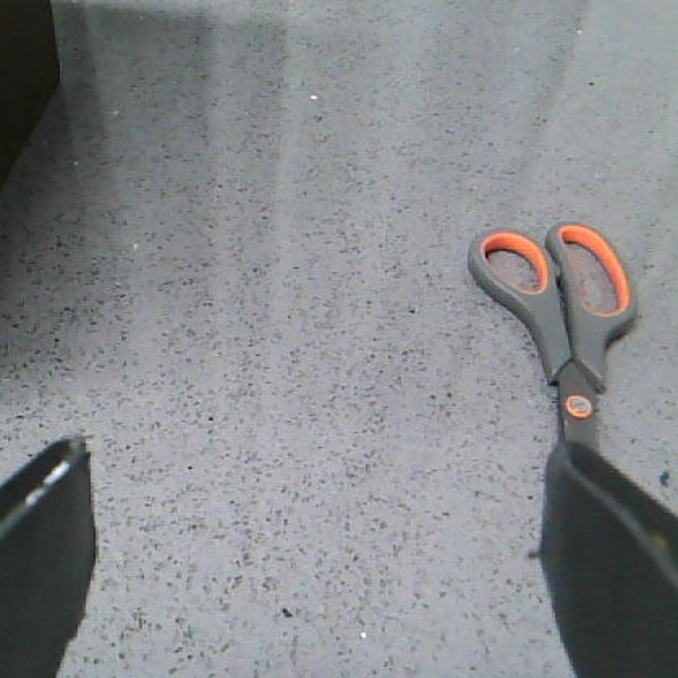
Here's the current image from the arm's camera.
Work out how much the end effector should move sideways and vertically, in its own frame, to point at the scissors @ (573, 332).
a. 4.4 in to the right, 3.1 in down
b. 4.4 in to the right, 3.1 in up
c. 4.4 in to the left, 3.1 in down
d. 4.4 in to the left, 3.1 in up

a. 4.4 in to the right, 3.1 in down

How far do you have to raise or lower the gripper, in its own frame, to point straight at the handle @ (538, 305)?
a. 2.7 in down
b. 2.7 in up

a. 2.7 in down

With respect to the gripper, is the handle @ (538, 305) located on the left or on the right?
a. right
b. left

a. right

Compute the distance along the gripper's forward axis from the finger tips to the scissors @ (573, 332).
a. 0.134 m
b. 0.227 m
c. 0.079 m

b. 0.227 m

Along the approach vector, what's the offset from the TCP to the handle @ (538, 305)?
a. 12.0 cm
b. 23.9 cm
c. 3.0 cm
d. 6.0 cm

b. 23.9 cm

